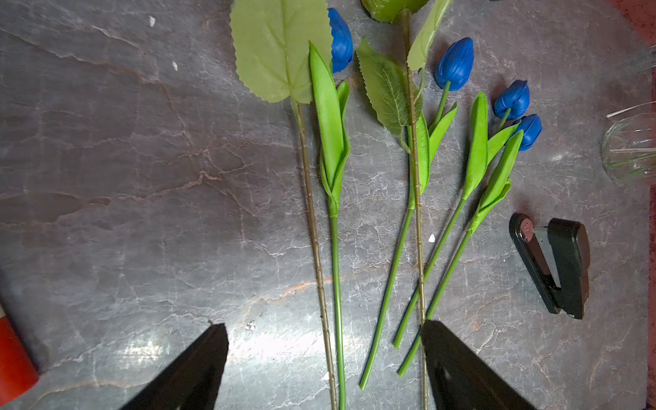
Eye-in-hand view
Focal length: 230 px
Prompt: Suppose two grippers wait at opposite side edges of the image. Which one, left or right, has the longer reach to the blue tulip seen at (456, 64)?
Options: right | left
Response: left

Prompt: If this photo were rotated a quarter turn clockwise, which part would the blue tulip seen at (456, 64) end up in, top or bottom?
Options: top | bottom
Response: bottom

